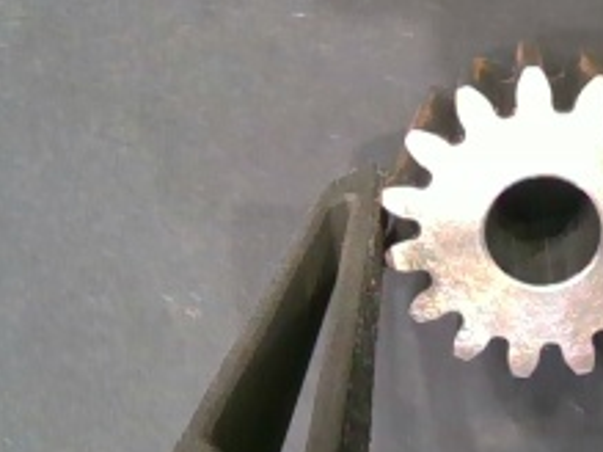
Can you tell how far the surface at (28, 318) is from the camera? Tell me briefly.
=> About 16.8 centimeters from the camera.
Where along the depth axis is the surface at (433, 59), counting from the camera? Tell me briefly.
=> Roughly 13.5 centimeters from the viewpoint.
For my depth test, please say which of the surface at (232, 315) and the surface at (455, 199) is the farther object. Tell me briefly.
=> The surface at (232, 315) is deeper.
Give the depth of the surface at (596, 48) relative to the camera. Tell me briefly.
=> 12.9 centimeters from the camera.
